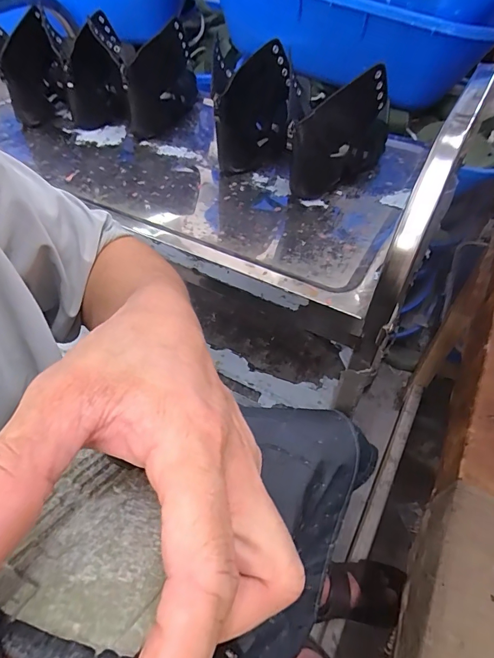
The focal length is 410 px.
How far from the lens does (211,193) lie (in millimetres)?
604

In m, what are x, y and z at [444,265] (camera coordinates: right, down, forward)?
(0.547, -0.176, 1.119)

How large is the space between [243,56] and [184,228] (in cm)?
55.1

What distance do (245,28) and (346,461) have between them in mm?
875

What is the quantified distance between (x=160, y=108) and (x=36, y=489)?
77.7 cm

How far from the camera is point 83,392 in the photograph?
0.429 ft

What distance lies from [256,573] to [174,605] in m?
0.031

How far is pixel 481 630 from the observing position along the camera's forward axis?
28.6 centimetres

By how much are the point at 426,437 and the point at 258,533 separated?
3.622 ft

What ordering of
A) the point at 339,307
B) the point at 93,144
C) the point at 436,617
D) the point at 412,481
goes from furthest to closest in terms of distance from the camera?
the point at 412,481, the point at 93,144, the point at 339,307, the point at 436,617

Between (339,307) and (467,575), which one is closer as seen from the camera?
(467,575)

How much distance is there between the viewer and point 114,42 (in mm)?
702

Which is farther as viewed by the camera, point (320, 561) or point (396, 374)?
point (396, 374)

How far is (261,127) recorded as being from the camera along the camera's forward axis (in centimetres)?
64.3

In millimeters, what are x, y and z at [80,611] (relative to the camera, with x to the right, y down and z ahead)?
(-47, 79, 113)

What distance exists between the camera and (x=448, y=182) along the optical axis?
0.653 meters

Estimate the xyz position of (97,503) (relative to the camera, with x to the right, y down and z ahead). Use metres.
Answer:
(-0.055, 0.065, 0.150)

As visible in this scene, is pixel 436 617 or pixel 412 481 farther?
pixel 412 481

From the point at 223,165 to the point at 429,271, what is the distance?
0.621 meters

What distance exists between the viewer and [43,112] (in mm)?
741

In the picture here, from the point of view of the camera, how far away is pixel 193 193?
0.599m

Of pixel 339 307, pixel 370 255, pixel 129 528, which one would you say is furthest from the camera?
pixel 370 255

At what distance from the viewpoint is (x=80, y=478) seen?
0.164 m
